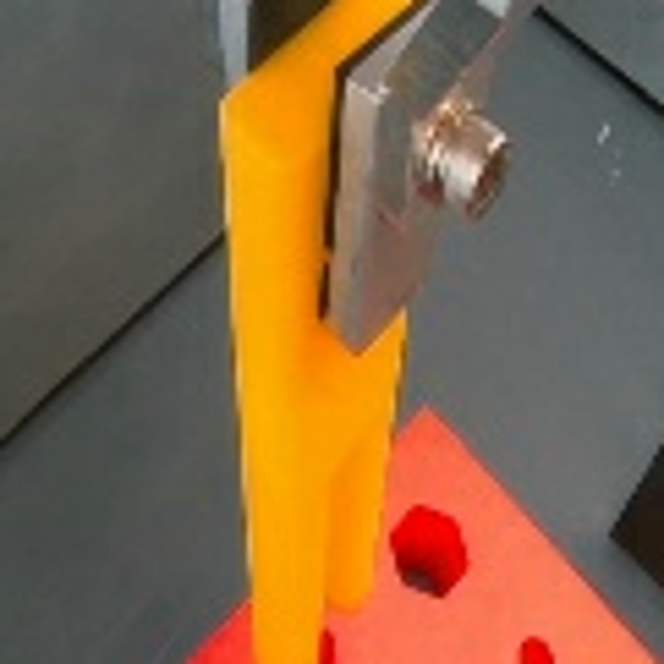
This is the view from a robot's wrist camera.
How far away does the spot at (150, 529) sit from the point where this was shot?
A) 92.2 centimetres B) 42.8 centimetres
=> B
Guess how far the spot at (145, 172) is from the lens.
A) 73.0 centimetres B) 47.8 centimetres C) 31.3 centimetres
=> B
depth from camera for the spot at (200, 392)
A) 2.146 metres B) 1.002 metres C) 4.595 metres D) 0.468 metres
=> D
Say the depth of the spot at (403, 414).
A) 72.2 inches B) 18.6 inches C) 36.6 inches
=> B
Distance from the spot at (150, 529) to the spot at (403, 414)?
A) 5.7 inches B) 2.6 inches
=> A
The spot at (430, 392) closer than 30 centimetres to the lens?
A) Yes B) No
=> B
